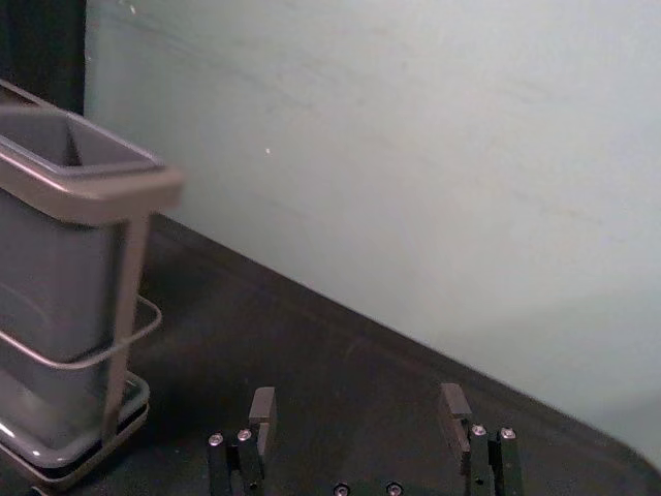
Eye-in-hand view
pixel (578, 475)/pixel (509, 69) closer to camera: pixel (578, 475)
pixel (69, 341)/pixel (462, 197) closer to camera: pixel (69, 341)
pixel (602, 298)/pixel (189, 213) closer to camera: pixel (602, 298)
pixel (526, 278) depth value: 675 mm
